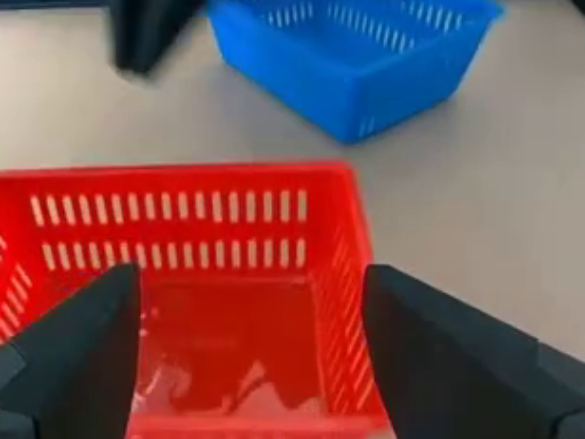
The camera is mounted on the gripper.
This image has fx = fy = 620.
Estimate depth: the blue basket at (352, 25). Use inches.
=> Approx. 16.9in
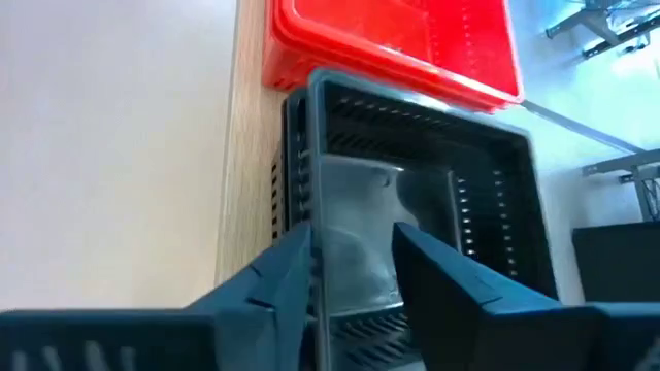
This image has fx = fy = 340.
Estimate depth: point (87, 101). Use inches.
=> Approx. 11.3in
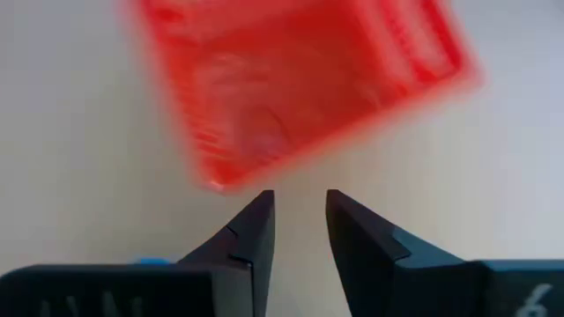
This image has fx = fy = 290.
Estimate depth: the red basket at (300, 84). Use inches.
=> Approx. 7.9in
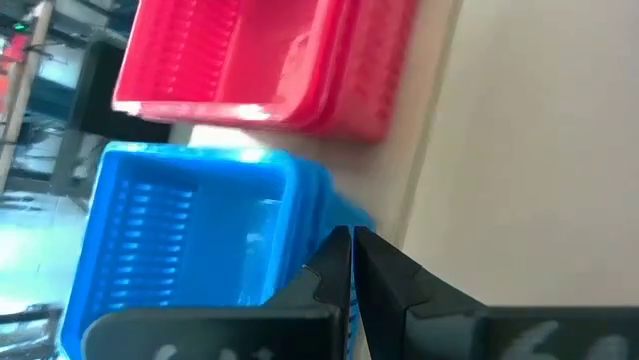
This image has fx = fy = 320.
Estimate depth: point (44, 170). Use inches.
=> Approx. 97.8in
